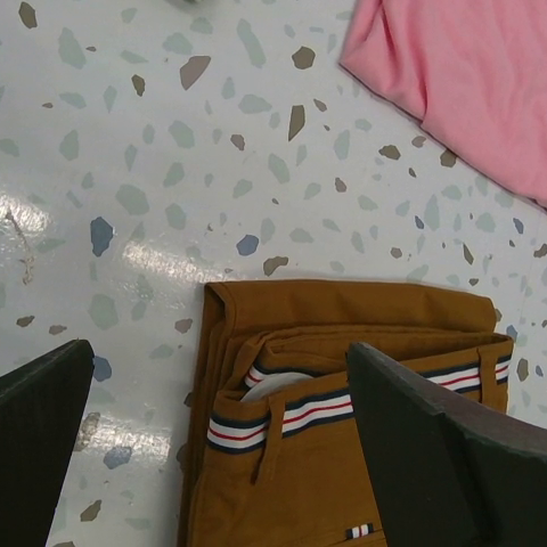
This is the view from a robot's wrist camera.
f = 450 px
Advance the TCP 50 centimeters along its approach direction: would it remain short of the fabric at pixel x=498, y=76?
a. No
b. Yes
a

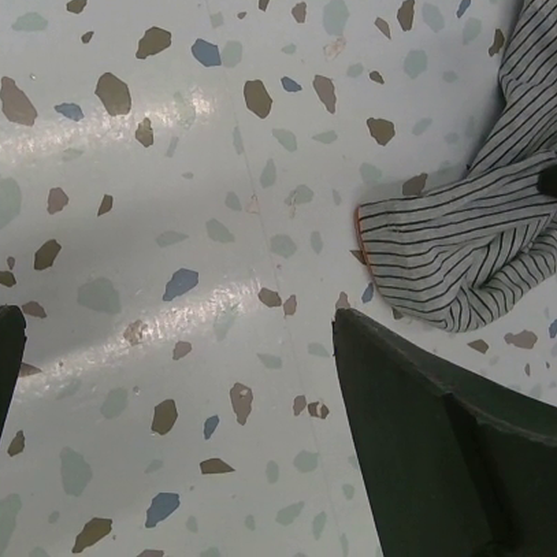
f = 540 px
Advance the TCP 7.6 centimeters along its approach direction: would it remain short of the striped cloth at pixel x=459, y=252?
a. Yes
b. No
a

